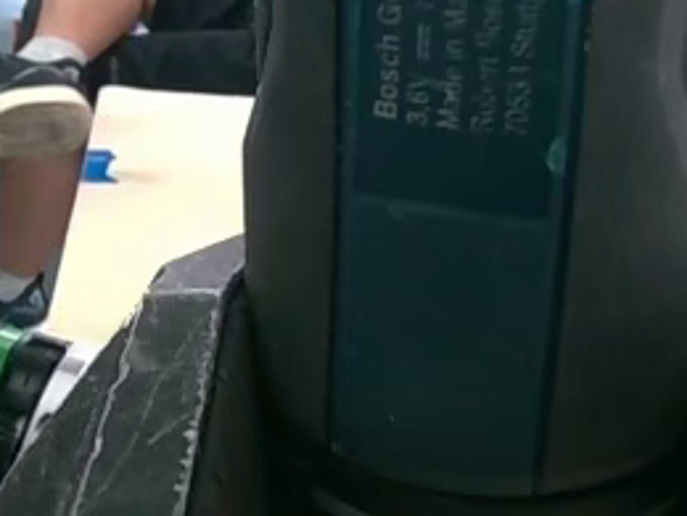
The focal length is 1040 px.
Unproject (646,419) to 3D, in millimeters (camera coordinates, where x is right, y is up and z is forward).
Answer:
(21, -11, 73)

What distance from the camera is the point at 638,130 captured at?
0.200ft

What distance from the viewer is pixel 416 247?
6.7cm

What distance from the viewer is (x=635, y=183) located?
0.205 feet

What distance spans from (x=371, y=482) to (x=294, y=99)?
0.095 feet

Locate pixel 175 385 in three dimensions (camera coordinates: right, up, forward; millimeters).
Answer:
(-11, -8, 70)

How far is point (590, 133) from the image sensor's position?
2.39 inches

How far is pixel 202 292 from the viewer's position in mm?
81

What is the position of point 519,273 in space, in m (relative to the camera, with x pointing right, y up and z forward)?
(0.011, -0.001, 0.065)

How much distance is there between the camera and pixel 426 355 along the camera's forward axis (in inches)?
2.76

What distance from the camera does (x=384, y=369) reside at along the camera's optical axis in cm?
7.2

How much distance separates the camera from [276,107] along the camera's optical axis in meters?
0.067

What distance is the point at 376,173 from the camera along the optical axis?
0.213ft

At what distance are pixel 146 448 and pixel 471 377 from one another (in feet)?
0.070

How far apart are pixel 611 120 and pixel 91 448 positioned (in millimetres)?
37

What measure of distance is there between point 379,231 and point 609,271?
15 millimetres
